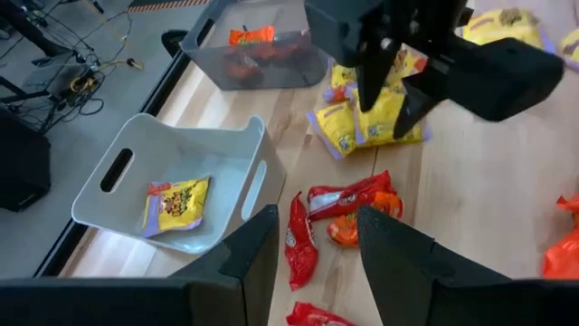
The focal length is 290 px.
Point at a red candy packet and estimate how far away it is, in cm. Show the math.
Pixel: (300, 247)
Edge pixels: (293, 198), (306, 282)
Size in the image = sqrt((306 - 293)^2 + (282 - 198)^2) = 85 px
True size ≈ 7.6 cm
Depth = focal length * true size / size in the image = 290 * 7.6 / 85 = 25.9 cm
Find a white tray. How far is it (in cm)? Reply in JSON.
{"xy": [172, 154], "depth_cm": 39.0}
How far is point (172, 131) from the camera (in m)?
0.358
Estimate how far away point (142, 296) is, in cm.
3.5
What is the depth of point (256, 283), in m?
0.070
